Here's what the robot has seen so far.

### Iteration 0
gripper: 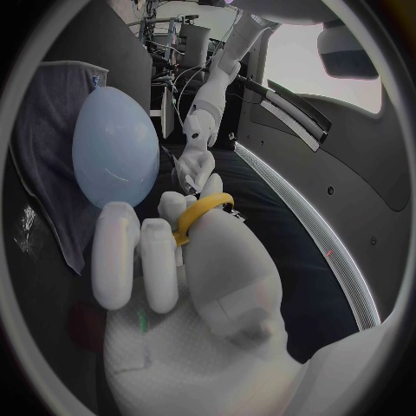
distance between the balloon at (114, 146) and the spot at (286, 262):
1.180 m

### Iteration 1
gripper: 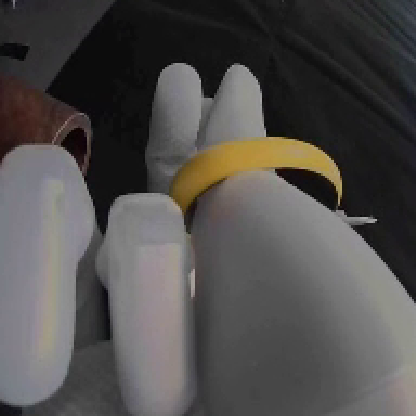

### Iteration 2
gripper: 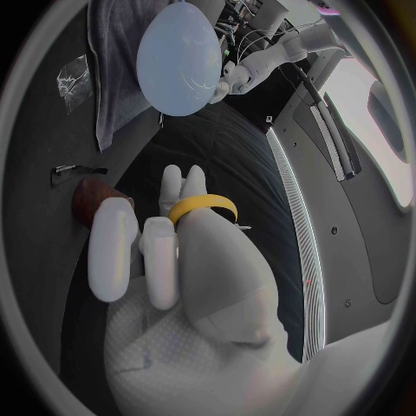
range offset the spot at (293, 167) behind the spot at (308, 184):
0.301 m
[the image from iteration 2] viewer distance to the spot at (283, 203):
1.419 m
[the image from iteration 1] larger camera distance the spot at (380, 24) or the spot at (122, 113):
The spot at (380, 24)
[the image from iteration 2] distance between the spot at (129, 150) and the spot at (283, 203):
1.742 m
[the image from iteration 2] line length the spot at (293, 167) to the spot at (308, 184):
0.396 m
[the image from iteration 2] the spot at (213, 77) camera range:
0.163 m
